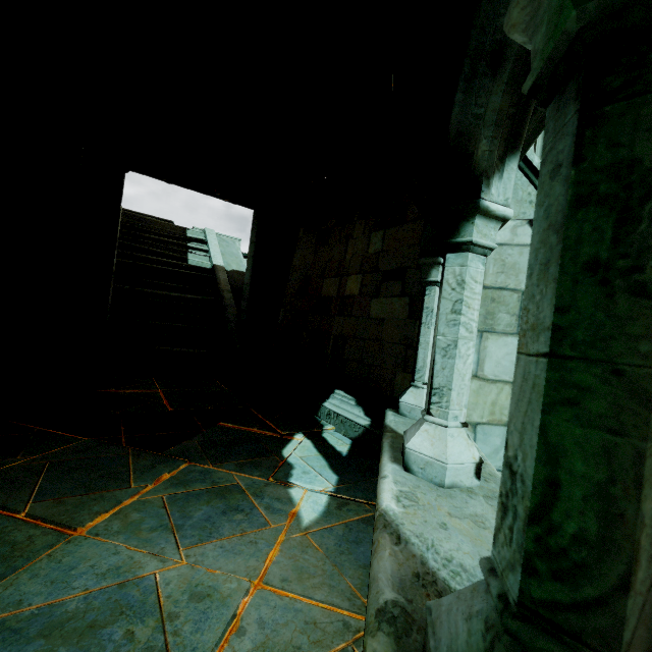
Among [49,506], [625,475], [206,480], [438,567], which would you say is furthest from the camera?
[206,480]

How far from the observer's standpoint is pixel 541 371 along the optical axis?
1.84 feet

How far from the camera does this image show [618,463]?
0.47 m

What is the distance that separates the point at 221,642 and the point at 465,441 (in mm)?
1459

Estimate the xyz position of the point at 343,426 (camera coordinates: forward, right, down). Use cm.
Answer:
(421, 23, 130)

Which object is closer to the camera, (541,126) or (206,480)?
(541,126)

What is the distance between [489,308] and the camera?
10.3 feet

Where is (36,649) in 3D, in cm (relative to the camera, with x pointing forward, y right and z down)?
(125, -111, 124)

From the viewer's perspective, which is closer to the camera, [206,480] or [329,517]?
[329,517]

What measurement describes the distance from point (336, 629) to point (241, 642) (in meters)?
0.43

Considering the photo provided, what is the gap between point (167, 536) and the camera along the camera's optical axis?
197 centimetres

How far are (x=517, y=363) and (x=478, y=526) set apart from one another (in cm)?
108

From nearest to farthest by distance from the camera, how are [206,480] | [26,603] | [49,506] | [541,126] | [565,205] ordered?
[565,205] → [26,603] → [49,506] → [541,126] → [206,480]

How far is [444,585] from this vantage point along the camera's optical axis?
1.02 meters

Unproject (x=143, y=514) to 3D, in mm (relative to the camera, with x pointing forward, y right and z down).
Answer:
(2143, -1202, 1242)

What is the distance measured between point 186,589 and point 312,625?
2.07ft

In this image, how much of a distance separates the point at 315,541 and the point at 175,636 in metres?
0.94

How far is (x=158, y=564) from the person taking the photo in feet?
5.66

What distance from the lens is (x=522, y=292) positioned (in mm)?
3084

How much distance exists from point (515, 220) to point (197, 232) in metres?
10.0

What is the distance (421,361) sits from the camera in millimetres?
3141

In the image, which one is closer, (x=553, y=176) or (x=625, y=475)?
(x=625, y=475)

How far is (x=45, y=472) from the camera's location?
247 centimetres
